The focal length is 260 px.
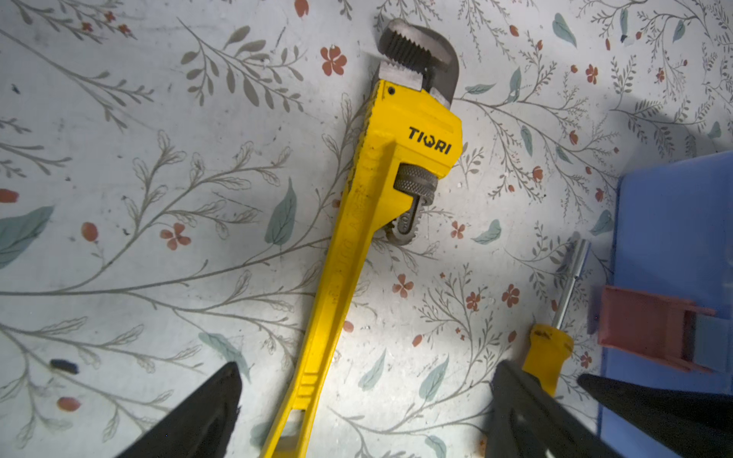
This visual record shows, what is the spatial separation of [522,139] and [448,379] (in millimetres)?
178

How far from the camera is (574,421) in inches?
2.62

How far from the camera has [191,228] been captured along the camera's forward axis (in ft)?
0.425

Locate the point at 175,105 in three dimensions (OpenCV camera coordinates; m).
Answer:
(-0.095, -0.057, 0.127)

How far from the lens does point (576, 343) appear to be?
0.729ft

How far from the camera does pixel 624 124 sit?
0.244m

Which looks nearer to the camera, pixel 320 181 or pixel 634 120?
pixel 320 181

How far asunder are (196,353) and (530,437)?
146 millimetres

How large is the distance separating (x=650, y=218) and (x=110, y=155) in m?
0.364

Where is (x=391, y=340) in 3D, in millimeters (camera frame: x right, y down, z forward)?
(16, 67, 166)

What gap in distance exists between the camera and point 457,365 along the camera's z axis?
0.597 ft

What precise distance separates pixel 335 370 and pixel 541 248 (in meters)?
0.181

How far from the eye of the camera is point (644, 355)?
198 millimetres

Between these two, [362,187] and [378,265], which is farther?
[378,265]

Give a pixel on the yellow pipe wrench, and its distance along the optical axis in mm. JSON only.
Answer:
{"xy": [381, 206], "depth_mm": 143}

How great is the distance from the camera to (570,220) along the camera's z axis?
0.220 m

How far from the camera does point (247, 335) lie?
13.8 centimetres

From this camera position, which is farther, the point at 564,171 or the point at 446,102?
the point at 564,171
